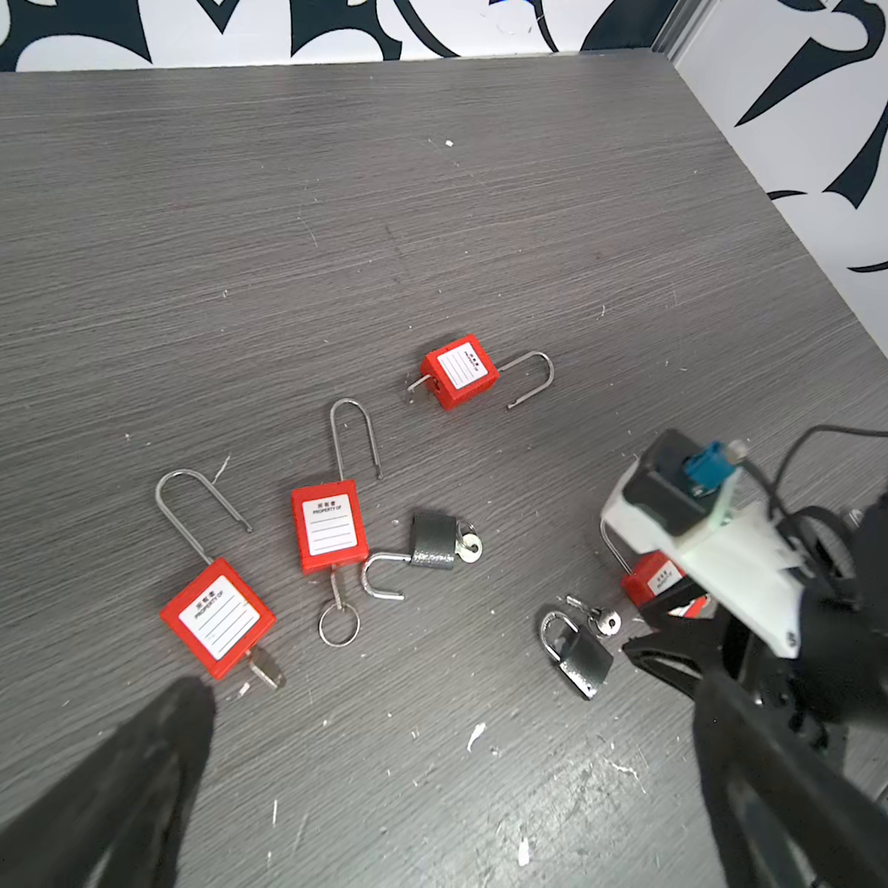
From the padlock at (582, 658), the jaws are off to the left as seen in the photo.
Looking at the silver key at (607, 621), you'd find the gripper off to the left in this shot.
